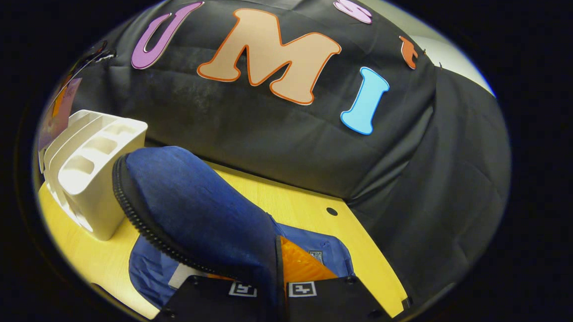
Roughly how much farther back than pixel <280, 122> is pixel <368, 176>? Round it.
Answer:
The extra depth of pixel <368, 176> over pixel <280, 122> is 0.18 meters.
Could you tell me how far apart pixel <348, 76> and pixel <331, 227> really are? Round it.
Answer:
A string stretched from pixel <348, 76> to pixel <331, 227> would measure 0.57 meters.
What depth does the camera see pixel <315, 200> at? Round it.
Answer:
Relative to the camera, pixel <315, 200> sits at a depth of 0.61 meters.
